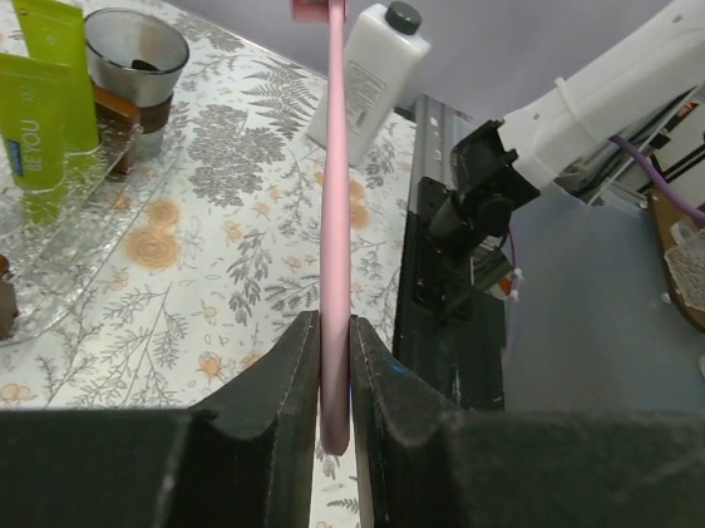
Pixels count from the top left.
Input: Can you tell how much farther the camera is from the spot at x=631, y=240 than from the spot at x=169, y=371, in m?
Output: 0.422 meters
Input: What depth does the camera see the spot at x=674, y=14 at, in m?
Output: 0.370 meters
Input: Tell me the depth offset from the spot at x=137, y=326 to the spot at x=250, y=282. (Unit: m)
Output: 0.067 meters
Input: Quick sanity check: the spot at x=590, y=119 more than 0.3 meters out from the camera? Answer yes or no.
Output: yes
Input: What's the distance to the spot at x=320, y=458 from the camera position, in m?
Output: 0.379 meters
Input: Not the pixel distance, the real one: how far is the spot at x=137, y=326 from the spot at x=320, y=458, in m?
Output: 0.175 meters
